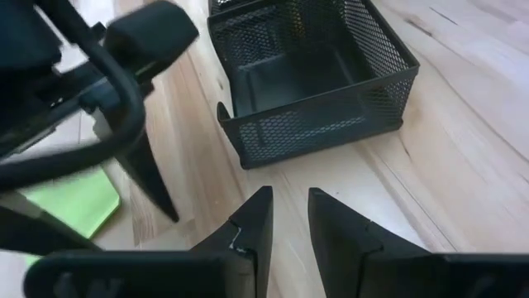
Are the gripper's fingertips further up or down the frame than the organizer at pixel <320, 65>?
The gripper's fingertips are further down in the frame.
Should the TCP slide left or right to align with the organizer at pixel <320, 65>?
The organizer at pixel <320, 65>? right.
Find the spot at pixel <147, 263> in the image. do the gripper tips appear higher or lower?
The gripper tips are higher in the image.
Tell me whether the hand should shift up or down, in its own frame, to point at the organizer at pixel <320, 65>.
Move up.
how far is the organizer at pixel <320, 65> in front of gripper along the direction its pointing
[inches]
The organizer at pixel <320, 65>: 5.1 in.
